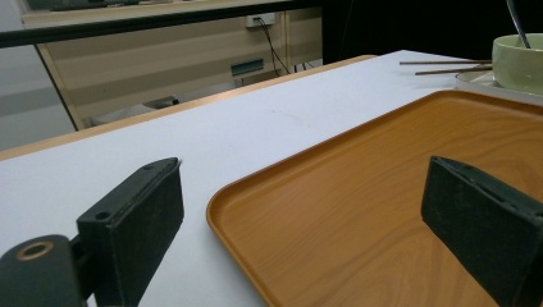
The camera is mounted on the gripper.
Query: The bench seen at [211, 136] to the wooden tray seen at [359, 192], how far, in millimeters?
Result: about 190 mm
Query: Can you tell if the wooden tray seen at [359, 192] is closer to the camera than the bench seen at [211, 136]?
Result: yep
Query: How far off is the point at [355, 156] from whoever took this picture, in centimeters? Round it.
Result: about 27 cm
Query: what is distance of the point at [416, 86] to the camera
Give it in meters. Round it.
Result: about 0.44 m
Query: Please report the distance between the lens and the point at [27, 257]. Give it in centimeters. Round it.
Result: about 5 cm
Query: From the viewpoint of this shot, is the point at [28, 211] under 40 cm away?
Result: yep
